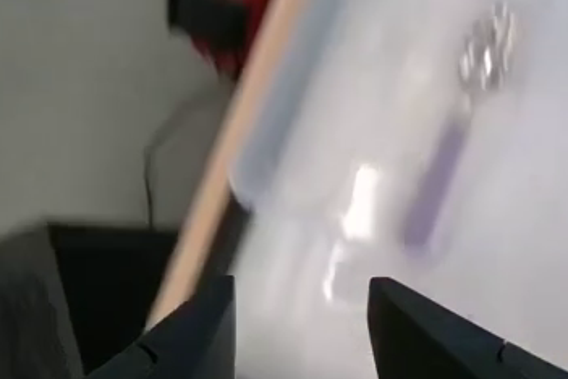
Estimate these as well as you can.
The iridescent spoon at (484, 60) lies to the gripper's right.
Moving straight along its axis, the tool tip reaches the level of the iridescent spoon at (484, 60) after 27.4 centimeters.
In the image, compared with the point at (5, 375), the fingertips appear higher.
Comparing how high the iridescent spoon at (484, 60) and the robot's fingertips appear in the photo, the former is higher.
